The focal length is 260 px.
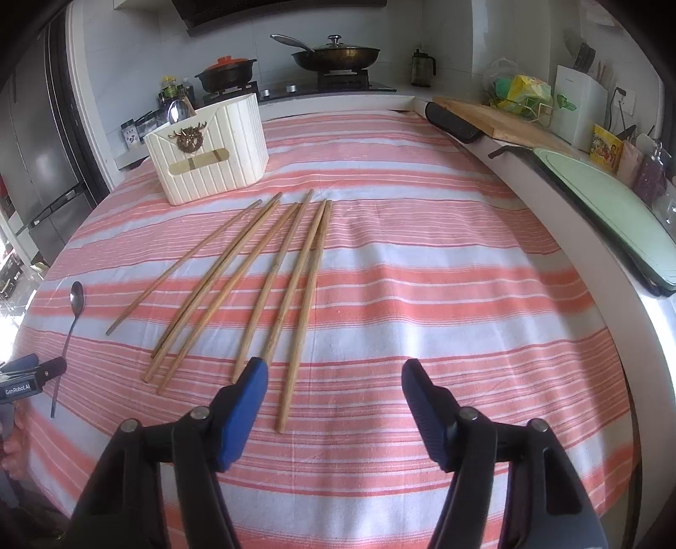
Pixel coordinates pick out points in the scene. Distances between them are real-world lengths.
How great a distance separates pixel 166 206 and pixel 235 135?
167 mm

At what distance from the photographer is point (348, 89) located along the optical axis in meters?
0.644

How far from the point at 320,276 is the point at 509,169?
29.8cm

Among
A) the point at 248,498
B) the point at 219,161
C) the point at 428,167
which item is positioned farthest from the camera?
the point at 428,167

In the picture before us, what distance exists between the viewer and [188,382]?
15.5 centimetres

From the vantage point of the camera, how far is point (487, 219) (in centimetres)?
24.7

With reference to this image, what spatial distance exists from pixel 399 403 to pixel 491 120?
0.456 m

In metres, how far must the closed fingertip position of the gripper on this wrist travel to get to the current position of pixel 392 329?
0.058

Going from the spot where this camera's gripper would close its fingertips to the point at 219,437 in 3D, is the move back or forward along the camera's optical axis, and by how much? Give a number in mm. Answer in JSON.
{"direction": "back", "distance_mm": 67}

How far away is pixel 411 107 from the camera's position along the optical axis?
1.906ft

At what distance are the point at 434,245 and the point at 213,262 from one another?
211 millimetres

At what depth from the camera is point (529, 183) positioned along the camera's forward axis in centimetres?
23.1

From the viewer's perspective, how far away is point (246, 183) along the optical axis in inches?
12.92

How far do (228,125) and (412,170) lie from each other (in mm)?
254

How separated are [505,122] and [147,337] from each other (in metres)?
0.606

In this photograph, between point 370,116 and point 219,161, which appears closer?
point 219,161

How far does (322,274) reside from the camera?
21.3 centimetres

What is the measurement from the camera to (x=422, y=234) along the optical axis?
23.5 cm

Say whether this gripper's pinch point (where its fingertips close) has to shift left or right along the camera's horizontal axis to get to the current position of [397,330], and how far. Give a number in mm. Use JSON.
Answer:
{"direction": "right", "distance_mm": 42}

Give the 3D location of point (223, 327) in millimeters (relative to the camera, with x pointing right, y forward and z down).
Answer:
(-84, 185, 27)

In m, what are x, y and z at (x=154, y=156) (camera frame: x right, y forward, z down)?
(-0.251, 0.262, -0.190)

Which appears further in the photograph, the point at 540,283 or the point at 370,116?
the point at 370,116

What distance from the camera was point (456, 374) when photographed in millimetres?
148

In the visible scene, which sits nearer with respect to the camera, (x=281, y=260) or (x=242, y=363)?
(x=242, y=363)

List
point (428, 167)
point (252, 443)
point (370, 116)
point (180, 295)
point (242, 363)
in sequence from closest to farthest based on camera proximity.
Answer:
point (252, 443) → point (242, 363) → point (180, 295) → point (428, 167) → point (370, 116)

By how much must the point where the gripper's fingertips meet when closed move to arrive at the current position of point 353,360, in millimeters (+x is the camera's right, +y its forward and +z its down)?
(12, 32, 7)

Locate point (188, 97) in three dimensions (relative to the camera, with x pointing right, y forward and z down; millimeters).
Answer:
(-696, 834, -936)
